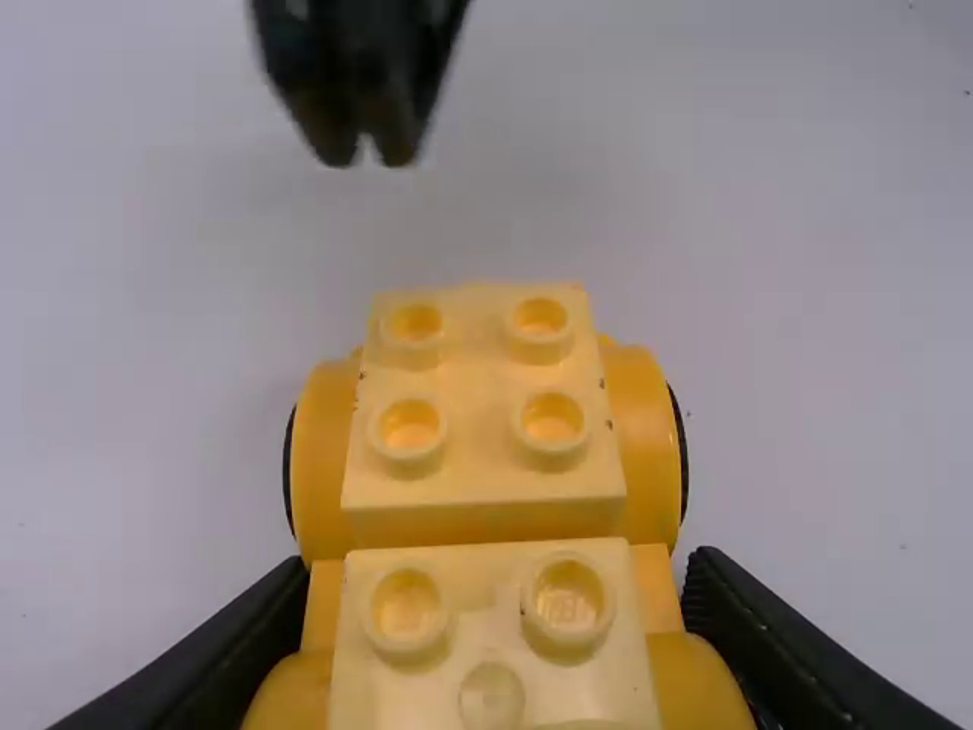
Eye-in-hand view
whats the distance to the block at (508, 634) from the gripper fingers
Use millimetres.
~33 mm
